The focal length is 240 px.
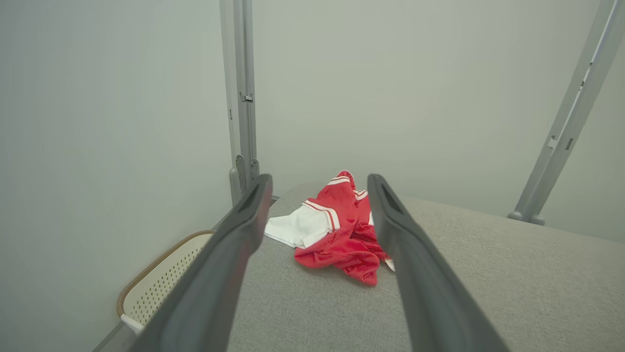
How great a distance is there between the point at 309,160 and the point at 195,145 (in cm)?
41.4

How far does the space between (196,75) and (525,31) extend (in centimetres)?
88.2

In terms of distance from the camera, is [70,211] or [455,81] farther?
[455,81]

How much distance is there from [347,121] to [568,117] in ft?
2.060

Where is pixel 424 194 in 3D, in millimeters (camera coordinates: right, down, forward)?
(394, 90, 836)

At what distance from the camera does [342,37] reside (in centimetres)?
73.7

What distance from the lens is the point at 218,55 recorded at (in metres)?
0.718

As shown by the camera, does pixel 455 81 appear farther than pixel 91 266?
Yes

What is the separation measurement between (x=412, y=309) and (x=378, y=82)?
77.9 cm

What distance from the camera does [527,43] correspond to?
602mm

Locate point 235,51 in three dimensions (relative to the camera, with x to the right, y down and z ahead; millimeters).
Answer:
(-258, -397, 797)

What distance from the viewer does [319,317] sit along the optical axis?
279 mm

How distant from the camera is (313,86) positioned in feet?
2.695

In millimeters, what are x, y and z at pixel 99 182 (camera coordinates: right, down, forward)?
(-403, 26, 438)

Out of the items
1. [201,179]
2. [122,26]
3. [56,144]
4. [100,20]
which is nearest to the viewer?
[56,144]

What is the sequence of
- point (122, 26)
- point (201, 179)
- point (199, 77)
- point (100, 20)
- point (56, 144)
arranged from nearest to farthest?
point (56, 144) < point (100, 20) < point (122, 26) < point (199, 77) < point (201, 179)

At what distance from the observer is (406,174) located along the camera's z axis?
83.1 centimetres

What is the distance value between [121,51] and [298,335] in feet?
1.872

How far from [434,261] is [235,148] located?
930 millimetres

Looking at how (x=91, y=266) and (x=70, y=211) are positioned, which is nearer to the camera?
(x=70, y=211)

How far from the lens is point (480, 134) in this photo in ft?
2.347

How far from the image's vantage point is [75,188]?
1.306 ft

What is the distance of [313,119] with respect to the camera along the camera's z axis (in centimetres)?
86.6
